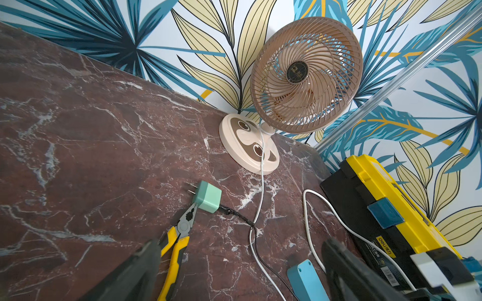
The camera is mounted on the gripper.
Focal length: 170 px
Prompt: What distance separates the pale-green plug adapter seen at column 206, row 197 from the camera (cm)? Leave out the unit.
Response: 30.0

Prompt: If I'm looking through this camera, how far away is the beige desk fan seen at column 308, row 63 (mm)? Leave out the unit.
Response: 360

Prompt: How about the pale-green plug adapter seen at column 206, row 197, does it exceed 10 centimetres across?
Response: Nope.

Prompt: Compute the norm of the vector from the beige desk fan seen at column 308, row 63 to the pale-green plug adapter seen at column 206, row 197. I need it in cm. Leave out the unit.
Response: 33.1

